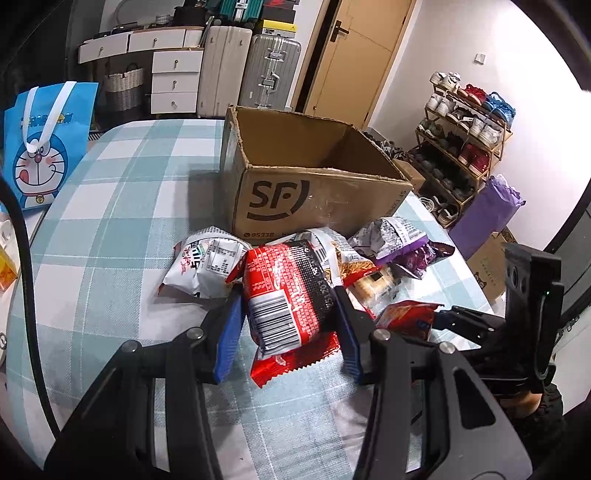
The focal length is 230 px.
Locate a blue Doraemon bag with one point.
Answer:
[41,148]

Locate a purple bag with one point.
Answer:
[488, 214]

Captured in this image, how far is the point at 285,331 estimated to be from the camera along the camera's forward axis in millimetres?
93

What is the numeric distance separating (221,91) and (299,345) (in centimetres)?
164.3

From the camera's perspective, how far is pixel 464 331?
16.4 cm

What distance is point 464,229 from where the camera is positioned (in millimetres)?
1147

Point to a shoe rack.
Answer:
(465,137)

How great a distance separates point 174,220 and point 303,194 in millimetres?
152

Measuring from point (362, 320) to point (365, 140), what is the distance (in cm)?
28.5

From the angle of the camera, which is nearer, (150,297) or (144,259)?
(150,297)

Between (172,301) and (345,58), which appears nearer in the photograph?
(172,301)

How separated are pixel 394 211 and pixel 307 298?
0.215m

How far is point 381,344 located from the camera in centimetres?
6.9

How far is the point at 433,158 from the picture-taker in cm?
141.5

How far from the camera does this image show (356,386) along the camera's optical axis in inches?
6.43

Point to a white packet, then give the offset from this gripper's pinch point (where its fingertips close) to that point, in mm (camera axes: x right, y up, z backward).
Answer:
(203, 262), offset (-65, 11, -34)

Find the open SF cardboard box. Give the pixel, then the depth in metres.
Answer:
[310, 192], 0.204 metres

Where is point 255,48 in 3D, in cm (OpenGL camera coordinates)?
(-22.3, 120.1, -111.7)

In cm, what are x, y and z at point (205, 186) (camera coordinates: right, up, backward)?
(-11.6, 6.2, -29.7)

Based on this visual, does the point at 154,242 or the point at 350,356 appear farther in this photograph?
the point at 154,242

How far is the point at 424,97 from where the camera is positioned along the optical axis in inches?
61.29

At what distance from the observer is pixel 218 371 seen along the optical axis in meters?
0.061
